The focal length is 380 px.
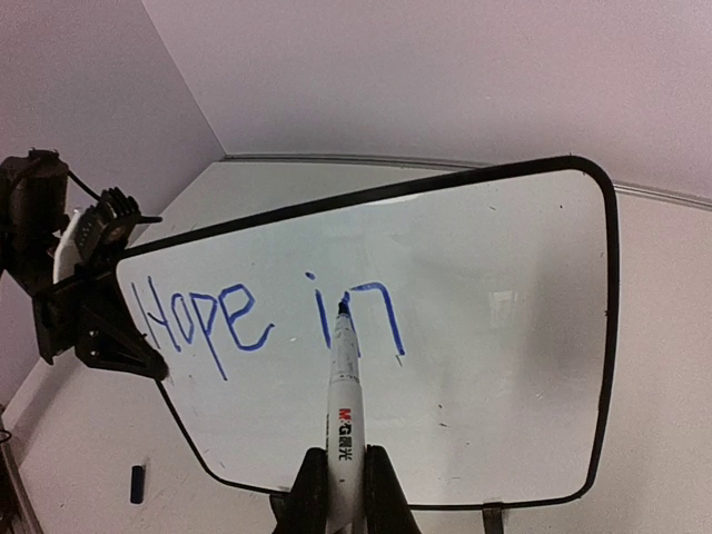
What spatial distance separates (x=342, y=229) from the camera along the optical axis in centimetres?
17.2

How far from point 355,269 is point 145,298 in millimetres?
151

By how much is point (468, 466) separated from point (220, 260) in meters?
0.186

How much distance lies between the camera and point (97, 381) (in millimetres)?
455

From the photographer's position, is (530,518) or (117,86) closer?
(530,518)

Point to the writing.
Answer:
[236,319]

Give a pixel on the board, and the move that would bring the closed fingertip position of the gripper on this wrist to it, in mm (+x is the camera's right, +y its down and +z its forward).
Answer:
(501,334), offset (69, -21, 73)

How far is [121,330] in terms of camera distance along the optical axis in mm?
239

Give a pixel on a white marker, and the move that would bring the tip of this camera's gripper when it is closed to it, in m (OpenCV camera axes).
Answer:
(345,389), offset (-0.003, -0.018, 0.008)

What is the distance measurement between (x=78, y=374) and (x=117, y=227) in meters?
0.420

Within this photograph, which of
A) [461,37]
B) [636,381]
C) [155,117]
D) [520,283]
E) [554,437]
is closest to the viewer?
[520,283]

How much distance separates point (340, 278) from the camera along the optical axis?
181mm

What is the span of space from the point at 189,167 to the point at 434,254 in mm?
774

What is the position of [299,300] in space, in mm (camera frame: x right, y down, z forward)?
(-24, 16, 193)

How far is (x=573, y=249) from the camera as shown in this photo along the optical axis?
5.60 inches

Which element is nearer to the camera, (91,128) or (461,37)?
(461,37)

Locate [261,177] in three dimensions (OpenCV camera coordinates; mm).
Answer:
(-155, -168, 670)

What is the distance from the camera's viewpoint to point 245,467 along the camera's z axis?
10.44 inches

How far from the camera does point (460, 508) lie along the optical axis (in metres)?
0.214

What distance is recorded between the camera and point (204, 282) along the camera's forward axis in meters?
0.209
